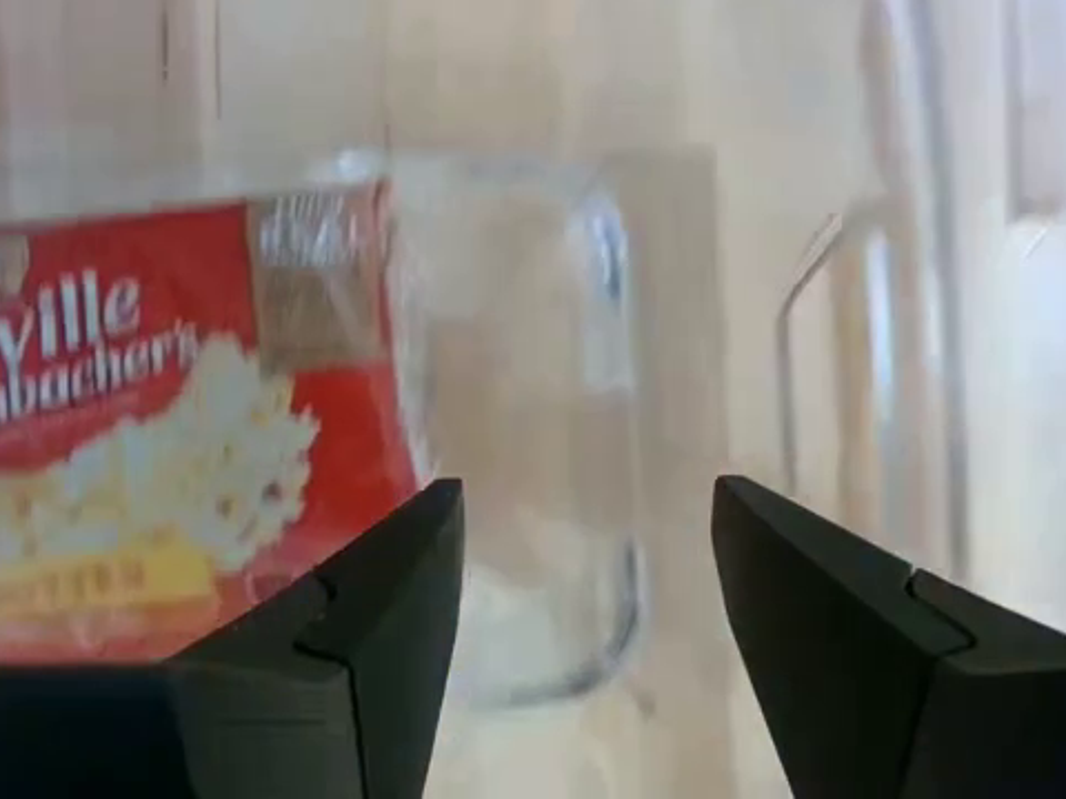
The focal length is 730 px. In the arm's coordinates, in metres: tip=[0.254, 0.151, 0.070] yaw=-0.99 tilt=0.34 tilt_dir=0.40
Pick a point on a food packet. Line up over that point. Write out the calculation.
Food packet: at (107, 340)
Spot straight below the gripper: (554, 455)
Gap right in the image ≈ -0.103 m
Gap up in the image ≈ 0.028 m
Image right, in the arm's axes = (cos(yaw), sin(yaw)) = (cos(-0.99), sin(-0.99)) = (0.549, -0.836)
Image up, in the arm's axes = (-sin(yaw), cos(yaw)) = (0.836, 0.549)
Move = gap right × image right + gap up × image up = -0.103 × (0.549, -0.836) + 0.028 × (0.836, 0.549) = (-0.033, 0.101) m
New position = tip + move = (0.254, 0.151) + (-0.033, 0.101) = (0.221, 0.252) m
Distance to move = √((-0.033)² + 0.101²) = 0.106 m
Lined up already (within 0.02 m)? 0.106 ≥ 0.02, so no
